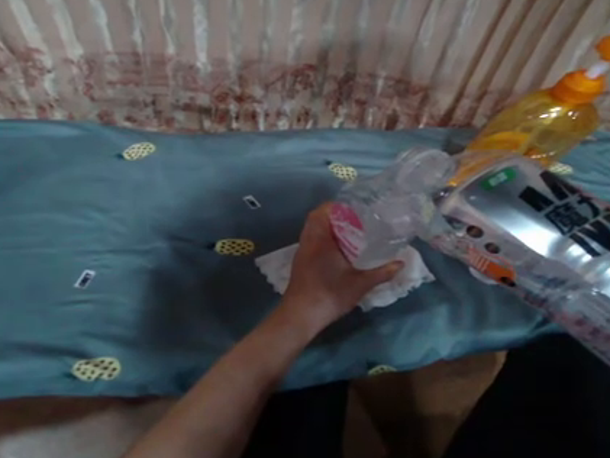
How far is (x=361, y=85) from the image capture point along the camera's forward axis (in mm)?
1027

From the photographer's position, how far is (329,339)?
42.9cm

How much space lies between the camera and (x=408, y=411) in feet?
2.767

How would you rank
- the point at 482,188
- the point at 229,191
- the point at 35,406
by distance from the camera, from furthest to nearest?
the point at 35,406 > the point at 229,191 > the point at 482,188

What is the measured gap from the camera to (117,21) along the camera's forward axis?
2.867ft

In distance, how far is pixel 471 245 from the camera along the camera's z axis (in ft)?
0.772

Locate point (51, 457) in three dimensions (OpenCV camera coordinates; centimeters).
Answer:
(-36.3, 42.7, 73.9)

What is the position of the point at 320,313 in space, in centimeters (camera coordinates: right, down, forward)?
(1.2, 8.2, 36.4)

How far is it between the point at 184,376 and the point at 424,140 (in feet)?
1.482

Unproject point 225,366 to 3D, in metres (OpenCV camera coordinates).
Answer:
(-0.053, 0.120, 0.335)

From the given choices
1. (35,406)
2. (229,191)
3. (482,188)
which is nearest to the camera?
(482,188)

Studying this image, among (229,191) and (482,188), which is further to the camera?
(229,191)

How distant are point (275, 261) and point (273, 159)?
0.584 feet

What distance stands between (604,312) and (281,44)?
0.986 meters

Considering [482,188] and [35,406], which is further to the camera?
[35,406]

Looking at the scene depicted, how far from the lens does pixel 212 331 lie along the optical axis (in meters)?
0.422

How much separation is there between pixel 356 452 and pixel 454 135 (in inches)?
25.32

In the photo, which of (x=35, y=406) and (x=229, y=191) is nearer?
(x=229, y=191)

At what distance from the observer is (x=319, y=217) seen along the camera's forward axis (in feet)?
1.289

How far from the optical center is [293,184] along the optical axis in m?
0.540

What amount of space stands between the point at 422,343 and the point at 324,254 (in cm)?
14.9

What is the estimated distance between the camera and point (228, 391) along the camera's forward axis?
12.63 inches

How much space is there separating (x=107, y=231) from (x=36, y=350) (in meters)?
0.148
